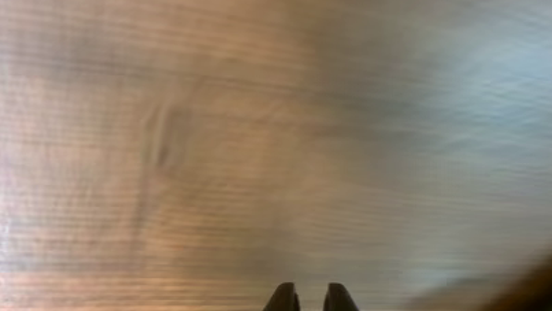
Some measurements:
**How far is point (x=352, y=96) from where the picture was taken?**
Roughly 0.117 m.

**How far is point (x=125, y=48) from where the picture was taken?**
Roughly 0.101 m.

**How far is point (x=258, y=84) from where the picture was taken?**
Roughly 0.111 m.

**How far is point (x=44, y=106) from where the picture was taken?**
Roughly 0.103 m.

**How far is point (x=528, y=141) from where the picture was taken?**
Roughly 0.137 m.

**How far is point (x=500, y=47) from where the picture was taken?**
Roughly 0.120 m.

